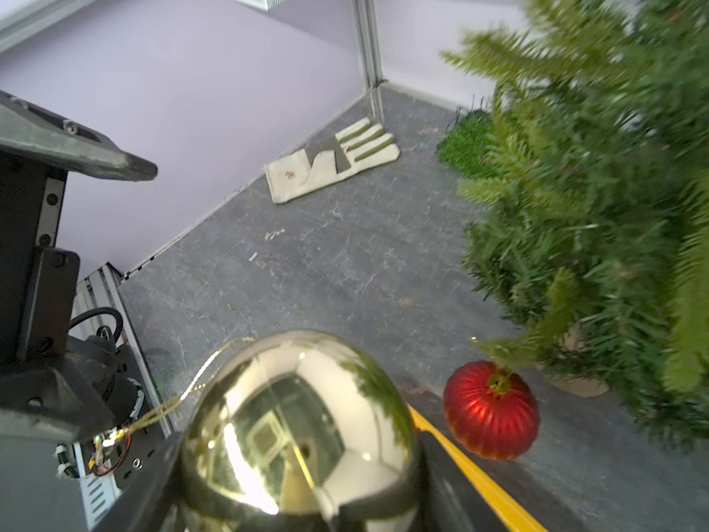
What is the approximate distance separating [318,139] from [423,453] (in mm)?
756

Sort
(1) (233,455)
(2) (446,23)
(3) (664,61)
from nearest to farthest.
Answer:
(1) (233,455) < (3) (664,61) < (2) (446,23)

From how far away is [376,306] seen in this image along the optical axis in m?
0.528

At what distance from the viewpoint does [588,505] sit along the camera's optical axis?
379mm

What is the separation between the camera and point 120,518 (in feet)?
0.210

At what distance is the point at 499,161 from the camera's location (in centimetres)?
31.8

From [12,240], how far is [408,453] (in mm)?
169

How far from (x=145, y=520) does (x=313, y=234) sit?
1.870 ft

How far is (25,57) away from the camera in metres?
0.431

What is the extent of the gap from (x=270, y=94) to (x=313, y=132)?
13.8 cm

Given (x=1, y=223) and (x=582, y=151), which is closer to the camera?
(x=1, y=223)

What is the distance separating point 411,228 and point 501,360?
38.4cm

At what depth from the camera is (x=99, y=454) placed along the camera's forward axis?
16.38 inches

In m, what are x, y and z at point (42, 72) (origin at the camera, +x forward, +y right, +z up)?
(0.451, -0.454, 0.263)

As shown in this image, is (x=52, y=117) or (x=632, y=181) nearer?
(x=52, y=117)

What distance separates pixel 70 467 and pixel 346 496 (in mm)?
572

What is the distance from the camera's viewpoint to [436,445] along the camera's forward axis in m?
0.092

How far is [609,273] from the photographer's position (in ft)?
0.645

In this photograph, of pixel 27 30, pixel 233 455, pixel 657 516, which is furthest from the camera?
pixel 27 30

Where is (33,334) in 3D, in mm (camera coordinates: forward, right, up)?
(141, -142, -29)

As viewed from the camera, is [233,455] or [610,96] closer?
[233,455]

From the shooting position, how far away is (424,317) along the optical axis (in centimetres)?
50.6

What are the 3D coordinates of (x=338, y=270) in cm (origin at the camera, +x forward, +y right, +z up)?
(57.3, -2.8, -0.5)
